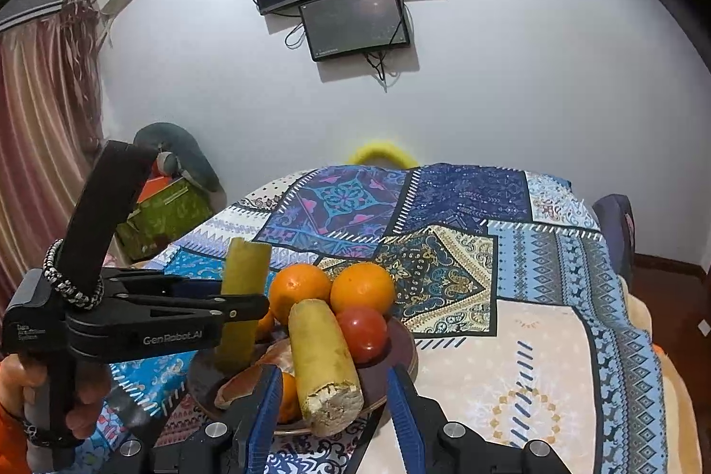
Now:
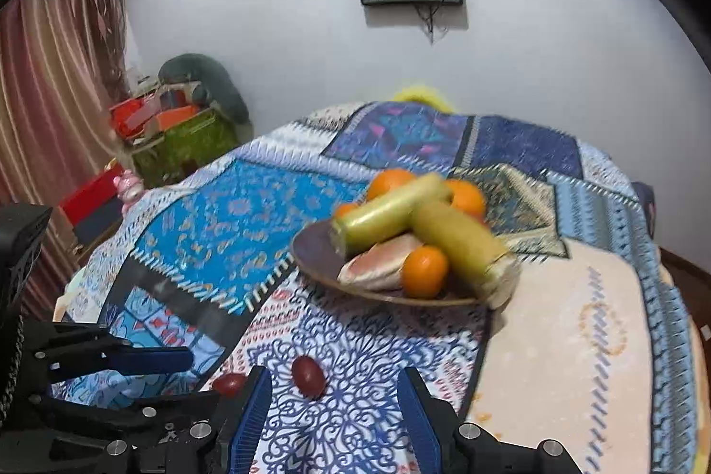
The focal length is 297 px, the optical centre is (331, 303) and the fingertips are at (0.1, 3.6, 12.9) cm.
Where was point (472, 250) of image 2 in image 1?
[305, 378]
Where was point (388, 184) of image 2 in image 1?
[288, 281]
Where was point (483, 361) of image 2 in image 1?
out of view
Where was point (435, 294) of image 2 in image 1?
[284, 420]
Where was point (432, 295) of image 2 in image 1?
[282, 421]
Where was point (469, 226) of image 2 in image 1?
[321, 343]
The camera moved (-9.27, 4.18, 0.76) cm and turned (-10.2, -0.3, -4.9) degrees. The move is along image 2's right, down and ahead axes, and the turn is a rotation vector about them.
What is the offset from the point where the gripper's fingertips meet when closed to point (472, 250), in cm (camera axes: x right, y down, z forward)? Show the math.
In image 1: (305, 378)
Lens distortion: too large to triangulate
Estimated depth ≈ 15.5 cm
Right of the camera ≈ 8.1 cm
Down from the camera ≈ -3.0 cm
From the fingertips = (right, down, depth) - fingertips = (8.1, -3.0, 15.5) - (0.1, 3.6, 12.9) = (8.0, -6.6, 2.6) cm
Is that point where the fingertips would close? no
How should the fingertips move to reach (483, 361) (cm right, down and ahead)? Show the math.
In image 1: out of view, so can't triangulate
Estimated depth ≈ 17.1 cm
Right of the camera ≈ 9.9 cm
Down from the camera ≈ 3.8 cm
From the fingertips = (right, down, depth) - fingertips = (9.9, 3.8, 17.1) - (0.1, 3.6, 12.9) = (9.8, 0.2, 4.2) cm
Is that point where the fingertips would close? no
